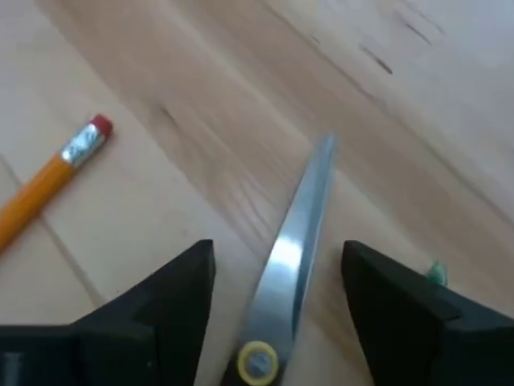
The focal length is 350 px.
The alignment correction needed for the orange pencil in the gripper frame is 81 mm to the left and 10 mm up.
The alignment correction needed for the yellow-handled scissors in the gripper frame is 2 mm to the right and 3 mm down.
